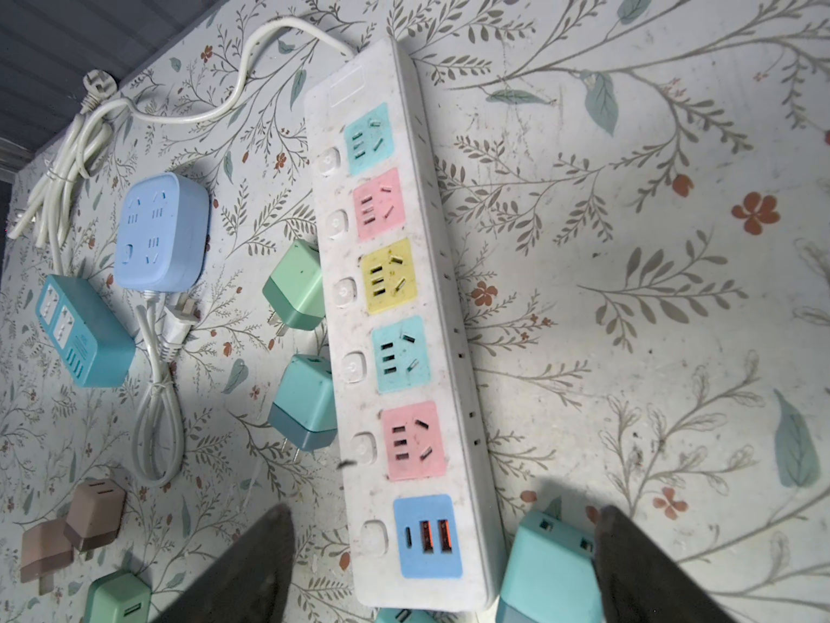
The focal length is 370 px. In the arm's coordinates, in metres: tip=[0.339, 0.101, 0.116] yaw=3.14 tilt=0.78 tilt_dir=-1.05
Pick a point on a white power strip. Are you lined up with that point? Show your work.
White power strip: at (429, 554)
Where the gripper would land if lowered vertically: (531, 457)
Offset right in the image ≈ -0.044 m
Offset up in the image ≈ -0.040 m
Image right, in the arm's axes = (cos(yaw), sin(yaw)) = (cos(3.14), sin(3.14)) = (-1.000, 0.002)
Image up, in the arm's axes = (-sin(yaw), cos(yaw)) = (-0.002, -1.000)
Move = offset right × image right + offset up × image up = -0.044 × (-1.000, 0.002) + (-0.040) × (-0.002, -1.000) = (0.044, 0.040) m
New position = tip + move = (0.339, 0.101) + (0.044, 0.040) = (0.383, 0.141) m
Distance to move = √(0.044² + 0.040²) = 0.059 m
Lined up (within 0.02 m)? 0.059 ≥ 0.02, so no
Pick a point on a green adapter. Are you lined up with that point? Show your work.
Green adapter: at (292, 290)
Where the gripper would land if lowered vertically: (531, 457)
Offset right in the image ≈ -0.146 m
Offset up in the image ≈ 0.094 m
Image right, in the arm's axes = (cos(yaw), sin(yaw)) = (cos(3.14), sin(3.14)) = (-1.000, 0.002)
Image up, in the arm's axes = (-sin(yaw), cos(yaw)) = (-0.002, -1.000)
Move = offset right × image right + offset up × image up = -0.146 × (-1.000, 0.002) + 0.094 × (-0.002, -1.000) = (0.146, -0.094) m
New position = tip + move = (0.339, 0.101) + (0.146, -0.094) = (0.485, 0.007) m
Distance to move = √(0.146² + (-0.094)²) = 0.174 m
Lined up (within 0.02 m)? 0.174 ≥ 0.02, so no
